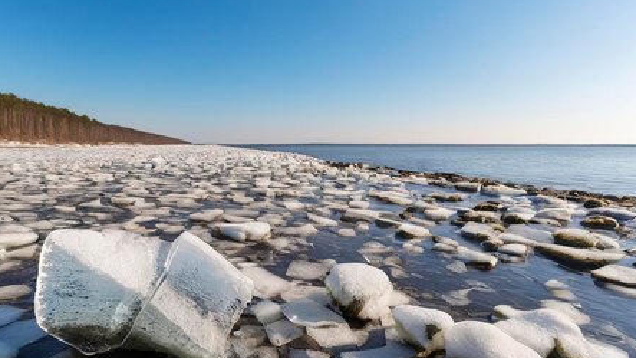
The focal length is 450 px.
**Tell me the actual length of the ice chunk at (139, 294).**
Around 0.64m

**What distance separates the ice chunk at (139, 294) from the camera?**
Around 1.34m

